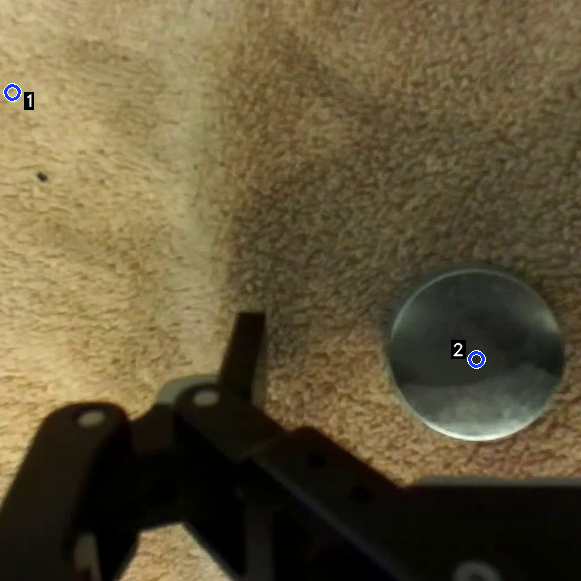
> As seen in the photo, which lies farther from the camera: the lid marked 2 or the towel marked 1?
I'd go with the towel.
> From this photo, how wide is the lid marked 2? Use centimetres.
Close to 4.1 centimetres.
